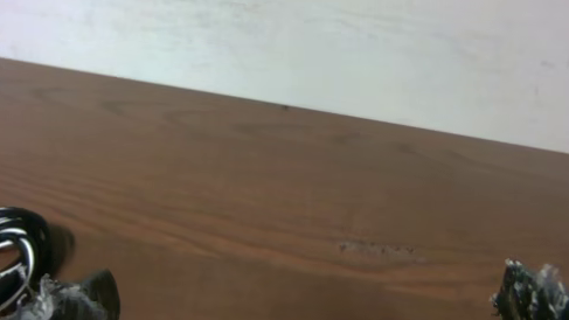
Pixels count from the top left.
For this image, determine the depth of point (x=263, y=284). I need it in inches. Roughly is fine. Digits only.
12

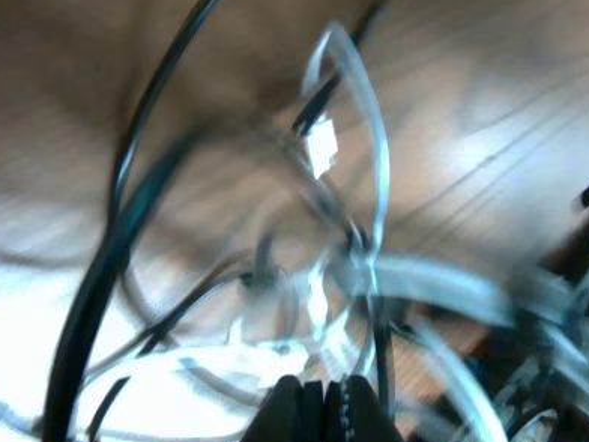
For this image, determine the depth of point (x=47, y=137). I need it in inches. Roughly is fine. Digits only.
6

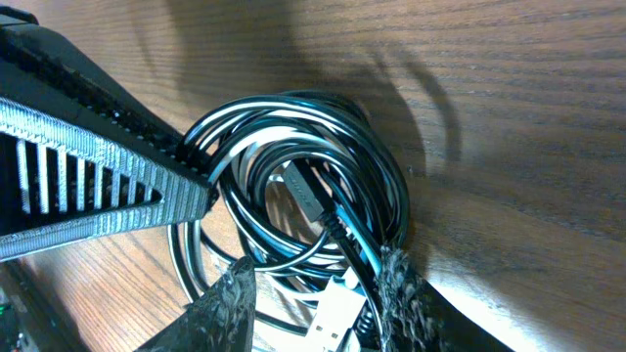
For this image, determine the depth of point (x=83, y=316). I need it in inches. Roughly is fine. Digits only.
12

